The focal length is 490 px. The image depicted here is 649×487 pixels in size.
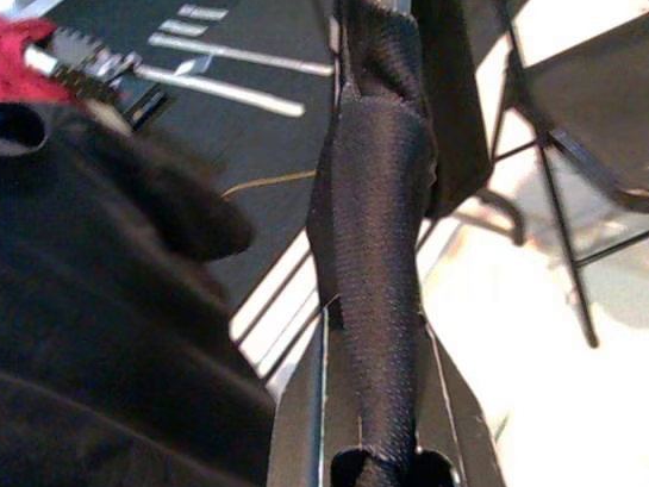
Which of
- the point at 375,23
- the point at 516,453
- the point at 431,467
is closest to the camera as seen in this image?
the point at 431,467

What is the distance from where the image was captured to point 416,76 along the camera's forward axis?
9.7 centimetres

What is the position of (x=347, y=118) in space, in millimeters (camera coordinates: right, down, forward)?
(4, -23, 89)

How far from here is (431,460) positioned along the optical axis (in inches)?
2.54

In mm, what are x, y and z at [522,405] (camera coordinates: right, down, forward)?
(368, 302, 898)

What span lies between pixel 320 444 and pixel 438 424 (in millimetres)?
17

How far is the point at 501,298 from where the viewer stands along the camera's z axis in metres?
1.030

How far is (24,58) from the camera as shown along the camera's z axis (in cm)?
120.8

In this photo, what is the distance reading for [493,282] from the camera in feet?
3.465

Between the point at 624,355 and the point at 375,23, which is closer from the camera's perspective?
the point at 375,23

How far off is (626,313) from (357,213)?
1047 mm

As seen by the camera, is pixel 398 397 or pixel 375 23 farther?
pixel 375 23

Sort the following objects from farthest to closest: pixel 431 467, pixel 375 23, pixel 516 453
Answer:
pixel 516 453
pixel 375 23
pixel 431 467

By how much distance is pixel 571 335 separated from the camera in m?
0.945

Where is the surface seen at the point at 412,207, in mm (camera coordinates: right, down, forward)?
(15, -6, 83)

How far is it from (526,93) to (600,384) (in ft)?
1.780

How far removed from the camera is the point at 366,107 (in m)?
0.088

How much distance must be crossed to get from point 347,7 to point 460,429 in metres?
0.084

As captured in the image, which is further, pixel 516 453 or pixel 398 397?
pixel 516 453

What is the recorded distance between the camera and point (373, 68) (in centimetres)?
9.7

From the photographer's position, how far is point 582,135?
768mm

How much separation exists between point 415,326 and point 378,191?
0.075ft
